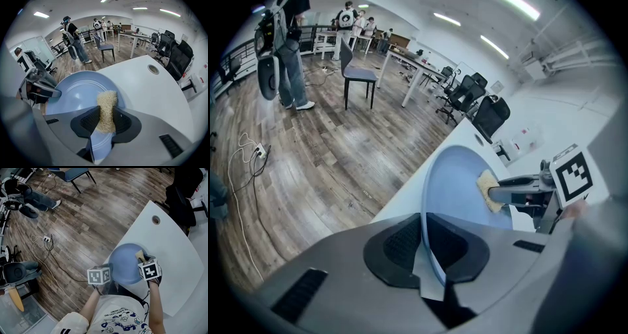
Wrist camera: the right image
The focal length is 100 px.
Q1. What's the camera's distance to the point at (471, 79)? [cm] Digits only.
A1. 135.1

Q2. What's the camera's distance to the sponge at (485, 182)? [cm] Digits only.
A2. 19.1

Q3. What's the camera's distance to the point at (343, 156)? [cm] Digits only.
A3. 78.6

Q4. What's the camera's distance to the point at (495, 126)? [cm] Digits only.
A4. 104.8

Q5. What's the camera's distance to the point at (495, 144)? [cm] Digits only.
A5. 128.4

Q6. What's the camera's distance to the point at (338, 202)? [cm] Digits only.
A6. 61.7

